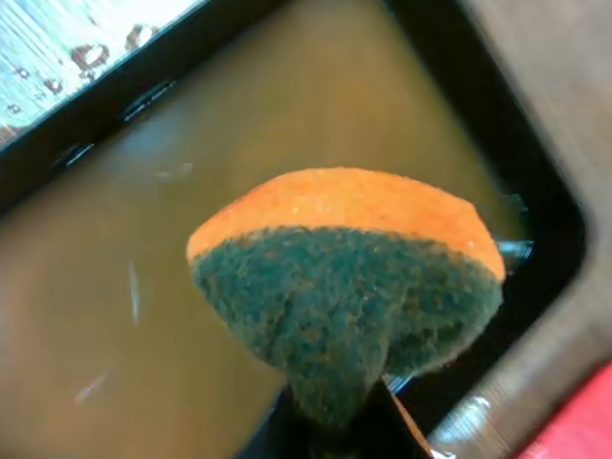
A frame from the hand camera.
Query: Of pixel (467, 96) and pixel (353, 214), which lies nearer to the camera?
Result: pixel (353, 214)
Query: what is distance between the black-rimmed pan at (82, 256) and pixel (29, 117)
(in centimeters)
Result: 6 cm
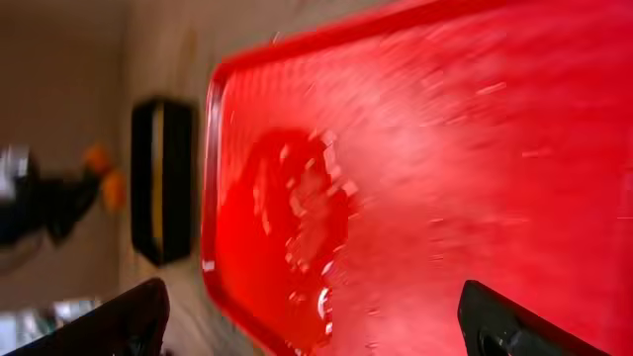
Query: Of pixel (206, 88) and the tray at (475, 148), which lies nearer to the camera?
Result: the tray at (475, 148)
Query: what is distance between the tray at (475, 148) and pixel (206, 88)
(in centimeters)
Result: 37 cm
